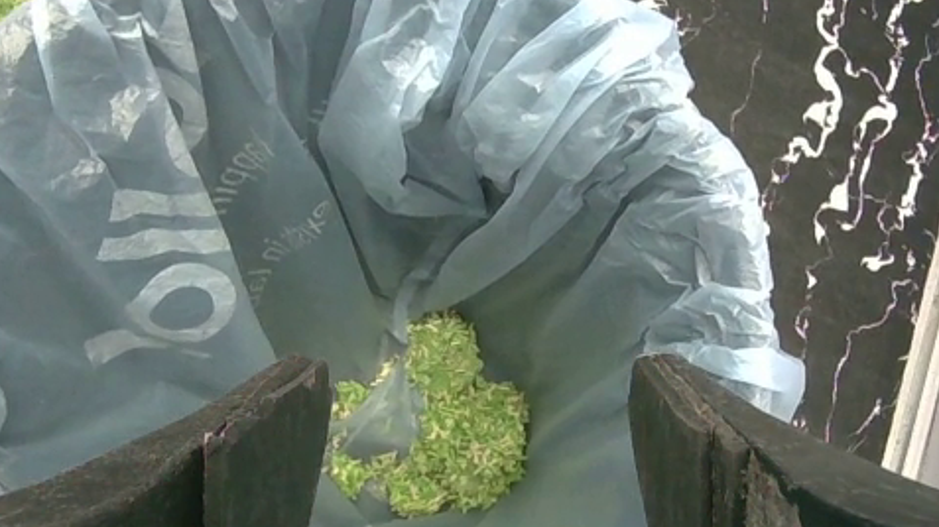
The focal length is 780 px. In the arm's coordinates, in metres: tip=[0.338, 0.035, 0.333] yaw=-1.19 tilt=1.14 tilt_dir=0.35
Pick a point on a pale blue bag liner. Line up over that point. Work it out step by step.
Pale blue bag liner: pixel (308, 118)
Going straight down, the gripper lands at: (434, 433)
Gap right in the image ≈ -0.048 m
Gap up in the image ≈ 0.102 m
Image right, in the arm's axes = (cos(yaw), sin(yaw)) = (cos(-1.19), sin(-1.19)) = (0.372, -0.928)
Image up, in the arm's axes = (-sin(yaw), cos(yaw)) = (0.928, 0.372)
Move = gap right * image right + gap up * image up = -0.048 * (0.372, -0.928) + 0.102 * (0.928, 0.372) = (0.077, 0.082) m
Target = tip + move = (0.338, 0.035) + (0.077, 0.082) = (0.415, 0.117) m
Distance to move = sqrt(0.077^2 + 0.082^2) = 0.112 m
Lined up before the move (within 0.02 m)? 0.112 >= 0.02, so no
